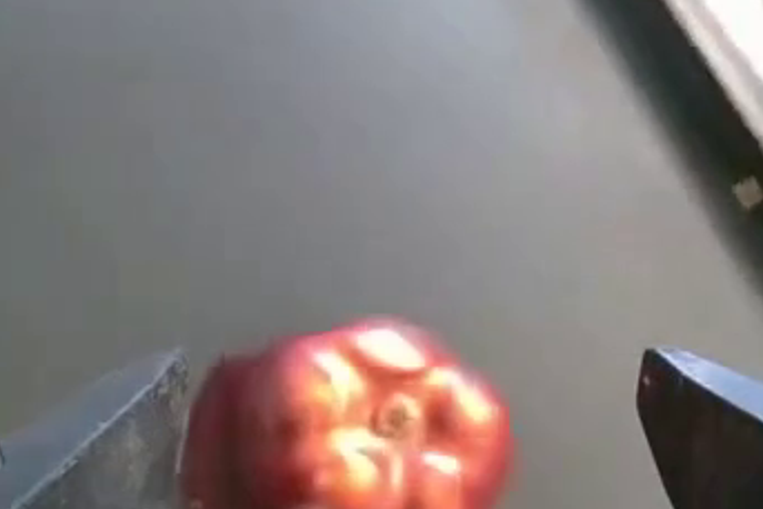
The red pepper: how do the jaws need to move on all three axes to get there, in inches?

0.5 inches left, 0.8 inches down, 0.6 inches forward.

